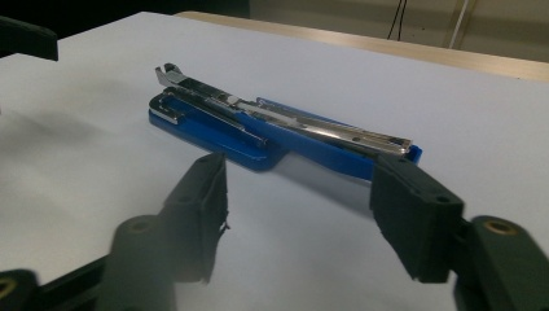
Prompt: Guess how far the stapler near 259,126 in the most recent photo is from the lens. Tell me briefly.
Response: Roughly 0.18 meters.

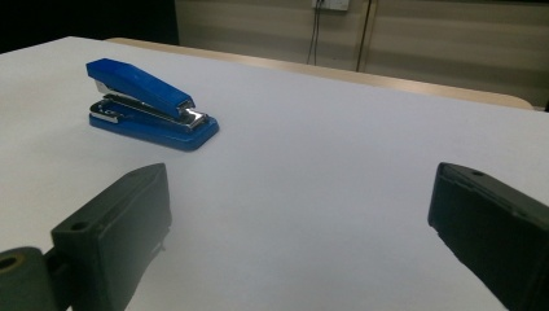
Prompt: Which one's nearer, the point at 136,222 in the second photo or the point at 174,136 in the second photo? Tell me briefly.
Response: The point at 136,222 in the second photo.

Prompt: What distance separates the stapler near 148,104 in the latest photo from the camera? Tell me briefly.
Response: It's roughly 0.26 meters from the lens.

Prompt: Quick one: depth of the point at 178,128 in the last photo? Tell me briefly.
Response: Close to 0.25 meters.

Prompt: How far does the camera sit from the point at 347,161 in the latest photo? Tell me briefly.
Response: I'd estimate 0.24 meters.

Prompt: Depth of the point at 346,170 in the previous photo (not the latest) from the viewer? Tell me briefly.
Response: Around 0.16 meters.

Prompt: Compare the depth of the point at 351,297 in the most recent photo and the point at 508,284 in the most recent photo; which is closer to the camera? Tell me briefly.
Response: The nearer one is the point at 508,284 in the most recent photo.

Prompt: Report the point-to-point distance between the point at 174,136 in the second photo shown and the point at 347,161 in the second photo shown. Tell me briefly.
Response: About 0.15 meters, straight-line.

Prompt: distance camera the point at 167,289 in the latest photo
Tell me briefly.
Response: Somewhere near 0.15 meters.

